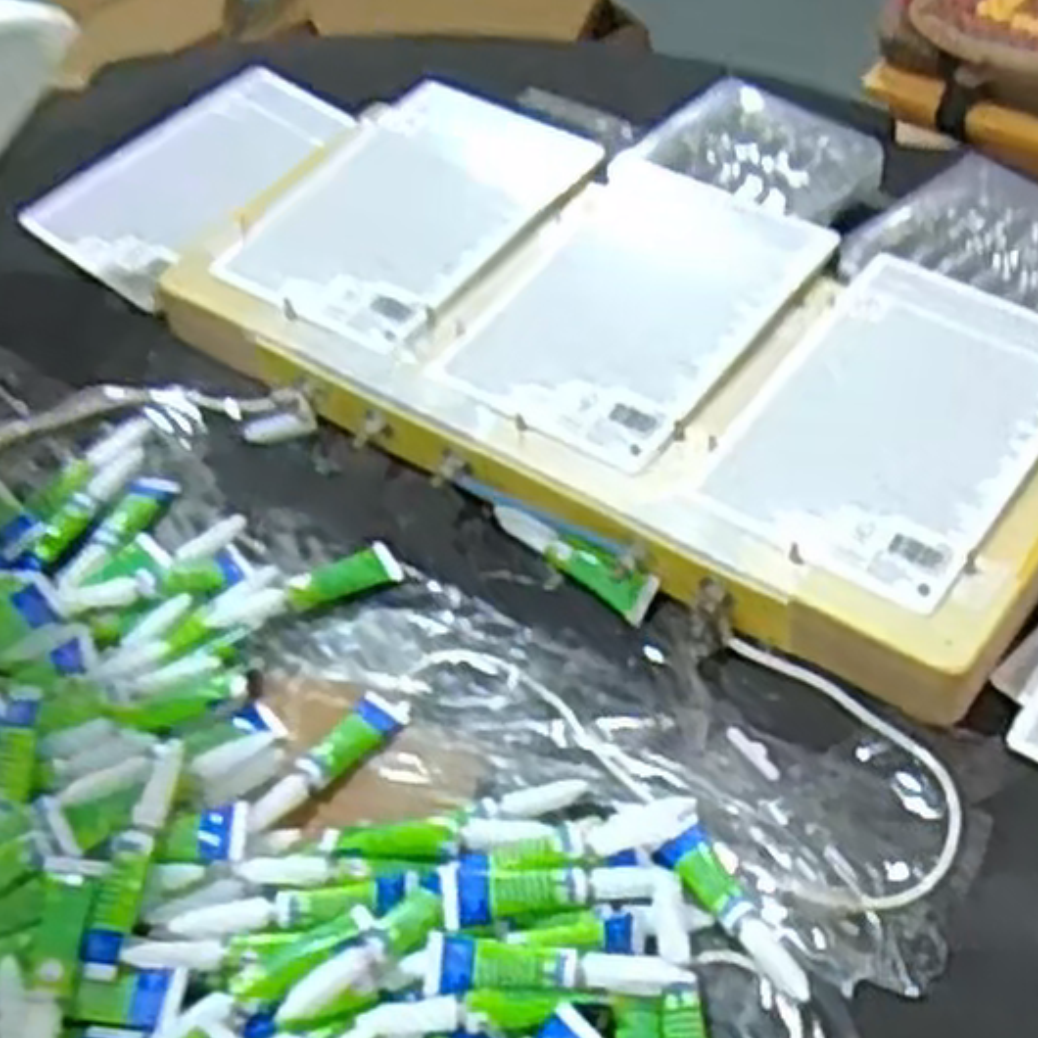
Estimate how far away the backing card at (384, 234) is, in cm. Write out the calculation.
Edge pixels: (214, 271), (602, 148)
Real span: about 20.0 cm
Span in the image = sqrt((602 - 214)^2 + (271 - 148)^2) = 407 px
Focal length: about 1540 px
Distance from the camera = focal length * real span / span in the image = 1540 * 20.0 / 407 = 75.7 cm
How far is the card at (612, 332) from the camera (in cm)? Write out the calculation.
Edge pixels: (437, 374), (835, 236)
Real span: about 19.2 cm
Span in the image = sqrt((835 - 437)^2 + (374 - 236)^2) = 421 px
Distance from the camera = focal length * real span / span in the image = 1540 * 19.2 / 421 = 70.2 cm
